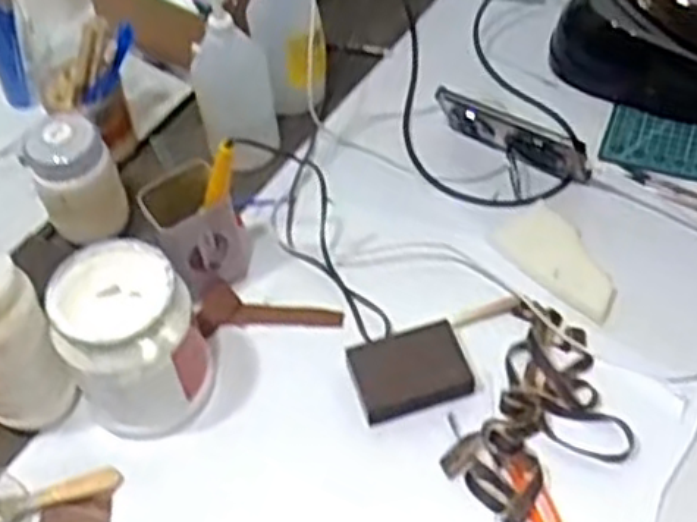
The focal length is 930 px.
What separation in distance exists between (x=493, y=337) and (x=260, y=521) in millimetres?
261

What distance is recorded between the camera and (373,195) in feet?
3.152

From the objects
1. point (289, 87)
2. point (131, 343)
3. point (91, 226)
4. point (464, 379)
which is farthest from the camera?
point (289, 87)

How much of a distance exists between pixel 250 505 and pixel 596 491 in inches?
10.95

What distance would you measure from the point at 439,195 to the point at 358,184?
0.278 ft

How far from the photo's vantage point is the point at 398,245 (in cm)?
89.4

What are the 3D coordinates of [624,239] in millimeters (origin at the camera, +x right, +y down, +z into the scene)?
(272, -21, 915)

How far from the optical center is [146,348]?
0.717m

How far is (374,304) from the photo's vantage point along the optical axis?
0.866 metres

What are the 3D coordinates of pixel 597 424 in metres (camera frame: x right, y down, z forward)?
(0.210, 0.137, 0.781)

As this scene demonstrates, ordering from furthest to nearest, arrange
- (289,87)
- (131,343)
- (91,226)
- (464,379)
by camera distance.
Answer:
(289,87) → (91,226) → (464,379) → (131,343)

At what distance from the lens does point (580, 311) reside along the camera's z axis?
33.99 inches

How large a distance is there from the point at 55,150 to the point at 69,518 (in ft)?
1.102

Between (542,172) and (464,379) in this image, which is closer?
(464,379)

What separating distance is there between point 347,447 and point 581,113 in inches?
18.97

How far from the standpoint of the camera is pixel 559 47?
1038mm

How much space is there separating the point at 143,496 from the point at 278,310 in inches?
8.38

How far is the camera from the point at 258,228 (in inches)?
37.11

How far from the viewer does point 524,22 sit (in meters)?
1.119

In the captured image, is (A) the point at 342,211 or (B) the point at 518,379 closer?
(B) the point at 518,379

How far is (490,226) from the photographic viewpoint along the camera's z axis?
925 millimetres

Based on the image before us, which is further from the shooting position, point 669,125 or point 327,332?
point 669,125

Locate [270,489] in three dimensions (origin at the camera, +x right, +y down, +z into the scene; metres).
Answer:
(-0.063, 0.186, 0.758)
